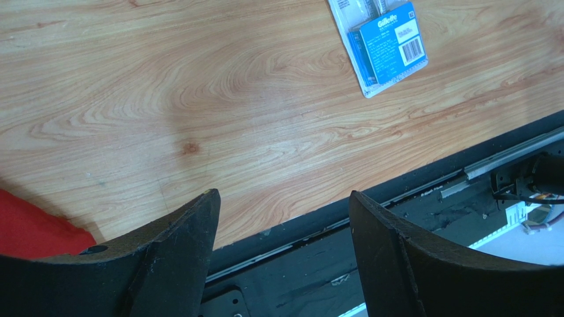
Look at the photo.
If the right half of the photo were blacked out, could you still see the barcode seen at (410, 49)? No
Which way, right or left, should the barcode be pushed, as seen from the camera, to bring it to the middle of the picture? Left
